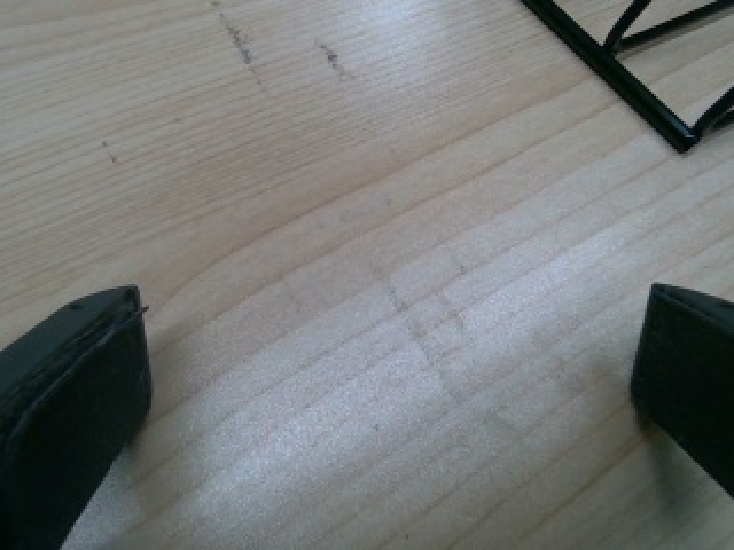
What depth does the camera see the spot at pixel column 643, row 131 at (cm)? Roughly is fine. About 13 cm.
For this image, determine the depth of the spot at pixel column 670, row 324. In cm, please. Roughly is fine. About 8 cm.
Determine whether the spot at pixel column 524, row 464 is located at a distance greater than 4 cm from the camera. Yes.
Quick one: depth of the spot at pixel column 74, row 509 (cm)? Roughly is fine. About 6 cm.
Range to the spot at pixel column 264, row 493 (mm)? About 89 mm.
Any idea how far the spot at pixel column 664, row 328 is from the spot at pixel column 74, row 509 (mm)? About 91 mm.
